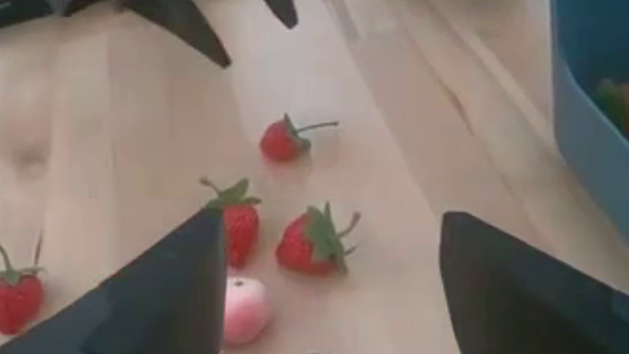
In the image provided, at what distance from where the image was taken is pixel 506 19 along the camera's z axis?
1.538ft

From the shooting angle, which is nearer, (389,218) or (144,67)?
(389,218)

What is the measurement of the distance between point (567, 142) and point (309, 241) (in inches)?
6.14

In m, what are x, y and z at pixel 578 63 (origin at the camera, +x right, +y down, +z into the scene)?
(0.158, -0.069, 0.370)

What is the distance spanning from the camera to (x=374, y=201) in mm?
373

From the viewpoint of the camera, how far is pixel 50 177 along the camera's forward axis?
424 mm

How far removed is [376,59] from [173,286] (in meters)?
0.403

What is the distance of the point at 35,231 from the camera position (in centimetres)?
39.3

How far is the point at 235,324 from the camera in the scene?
309mm

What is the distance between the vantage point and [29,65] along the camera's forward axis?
519 millimetres

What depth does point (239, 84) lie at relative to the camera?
0.463m

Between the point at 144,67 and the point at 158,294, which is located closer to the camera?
the point at 158,294

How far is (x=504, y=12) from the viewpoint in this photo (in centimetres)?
47.4

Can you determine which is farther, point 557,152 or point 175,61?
point 175,61

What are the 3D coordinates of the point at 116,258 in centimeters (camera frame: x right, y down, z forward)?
(-12.1, 4.9, 37.1)

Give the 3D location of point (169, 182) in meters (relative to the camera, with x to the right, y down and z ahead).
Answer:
(-0.097, 0.003, 0.406)

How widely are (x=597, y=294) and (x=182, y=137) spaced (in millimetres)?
382

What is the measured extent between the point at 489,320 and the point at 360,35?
0.413 meters

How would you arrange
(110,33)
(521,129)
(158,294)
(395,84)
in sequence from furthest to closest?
(110,33)
(395,84)
(521,129)
(158,294)

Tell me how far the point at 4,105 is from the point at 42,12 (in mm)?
127

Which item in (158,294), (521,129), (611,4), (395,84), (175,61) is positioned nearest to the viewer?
(158,294)

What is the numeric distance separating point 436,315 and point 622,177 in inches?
4.40

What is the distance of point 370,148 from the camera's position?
0.402 meters
